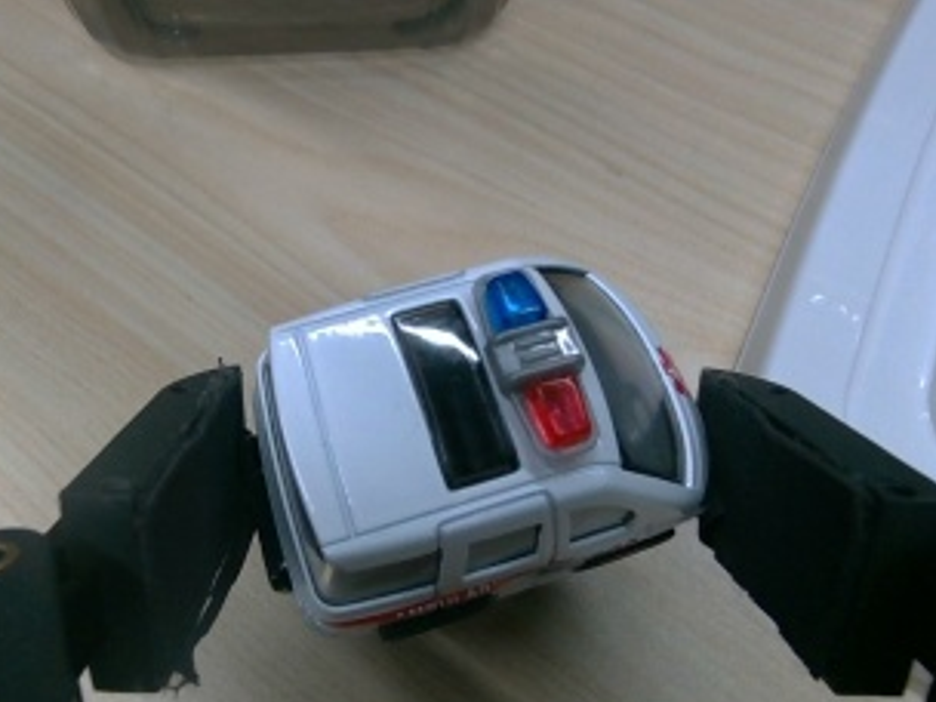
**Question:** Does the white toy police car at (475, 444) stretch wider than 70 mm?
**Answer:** No

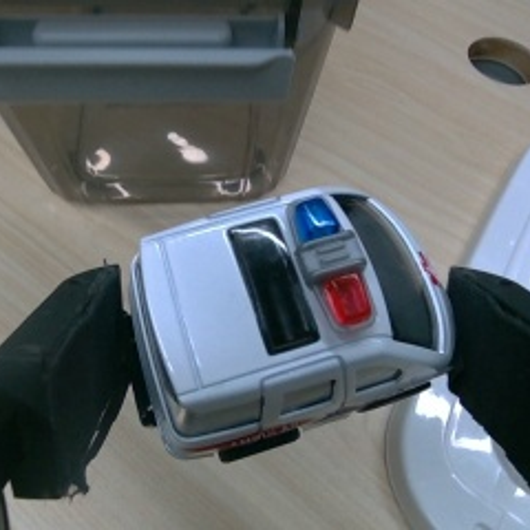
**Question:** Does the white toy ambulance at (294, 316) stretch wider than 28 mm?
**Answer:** Yes

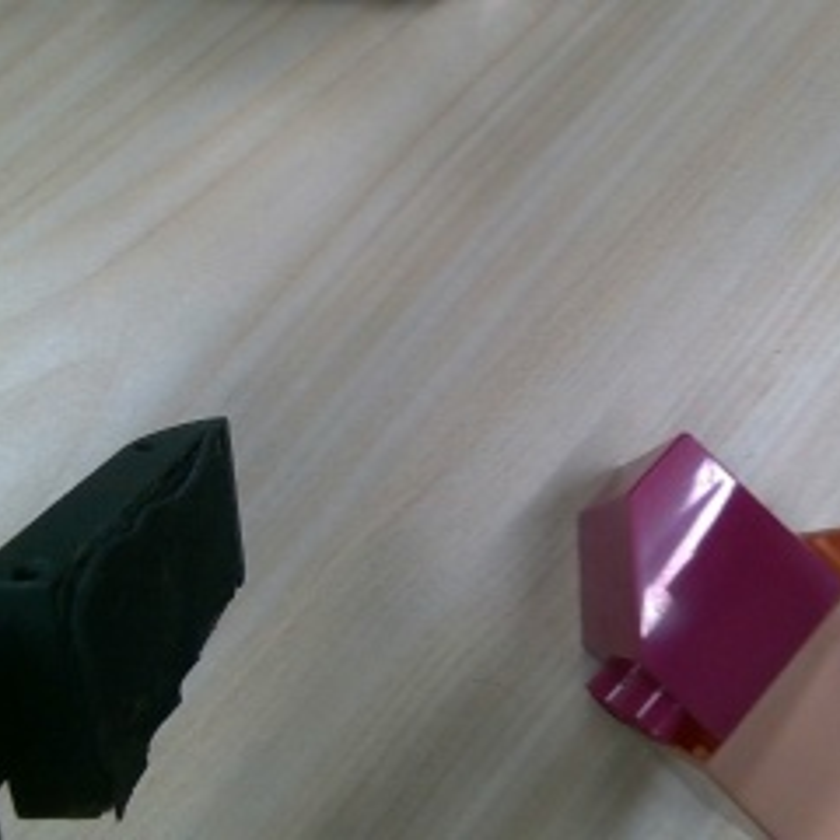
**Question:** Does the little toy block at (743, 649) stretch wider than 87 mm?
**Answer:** No

